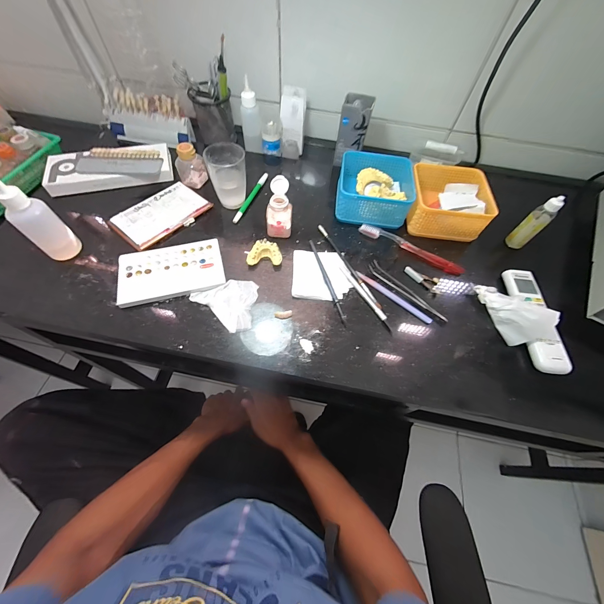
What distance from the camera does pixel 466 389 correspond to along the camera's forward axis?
36.1 centimetres

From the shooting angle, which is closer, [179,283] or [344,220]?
[179,283]

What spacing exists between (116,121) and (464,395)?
84.0 centimetres

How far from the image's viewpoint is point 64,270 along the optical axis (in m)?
0.425

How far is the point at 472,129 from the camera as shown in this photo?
0.587 metres

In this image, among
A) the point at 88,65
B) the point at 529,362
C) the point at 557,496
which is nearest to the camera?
the point at 529,362

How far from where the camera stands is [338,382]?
14.25 inches

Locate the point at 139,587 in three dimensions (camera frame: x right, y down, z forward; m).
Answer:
(-0.152, 0.268, 0.253)

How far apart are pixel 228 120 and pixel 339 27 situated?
14.56 inches

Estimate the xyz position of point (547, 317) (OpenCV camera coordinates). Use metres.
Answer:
(0.362, 0.023, 0.396)

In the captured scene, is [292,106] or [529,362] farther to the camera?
[292,106]

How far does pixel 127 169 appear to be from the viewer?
0.513 meters

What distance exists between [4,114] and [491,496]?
220.9 cm

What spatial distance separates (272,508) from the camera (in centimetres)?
41.4

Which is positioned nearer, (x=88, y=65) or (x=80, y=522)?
(x=80, y=522)

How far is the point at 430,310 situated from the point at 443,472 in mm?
973

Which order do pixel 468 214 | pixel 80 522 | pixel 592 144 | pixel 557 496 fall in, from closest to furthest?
pixel 80 522 → pixel 468 214 → pixel 592 144 → pixel 557 496

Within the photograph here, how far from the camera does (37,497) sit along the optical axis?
39.3 centimetres

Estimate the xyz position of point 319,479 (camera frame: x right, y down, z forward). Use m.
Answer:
(0.028, 0.278, 0.421)

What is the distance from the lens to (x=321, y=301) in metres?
0.419

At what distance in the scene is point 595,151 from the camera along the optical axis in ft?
2.089

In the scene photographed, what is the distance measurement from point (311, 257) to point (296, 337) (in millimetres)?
145

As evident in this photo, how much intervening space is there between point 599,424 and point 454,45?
82.7 cm
